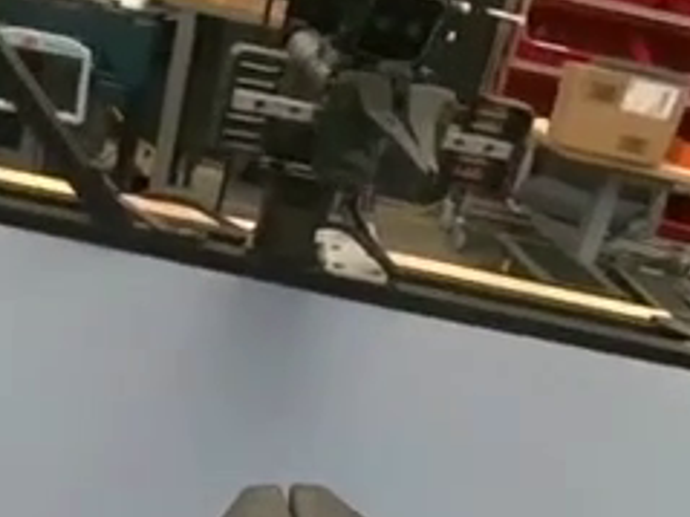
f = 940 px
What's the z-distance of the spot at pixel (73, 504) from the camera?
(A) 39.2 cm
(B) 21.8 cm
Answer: (A)
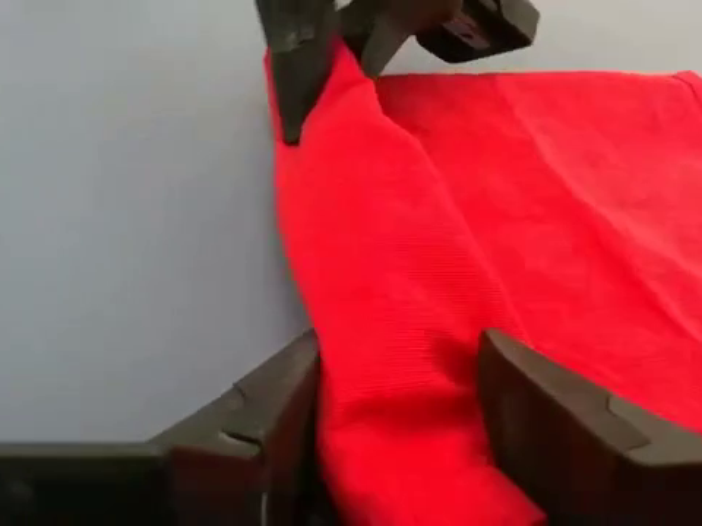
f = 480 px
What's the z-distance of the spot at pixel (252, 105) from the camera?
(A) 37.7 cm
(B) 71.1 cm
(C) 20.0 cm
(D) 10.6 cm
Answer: (C)
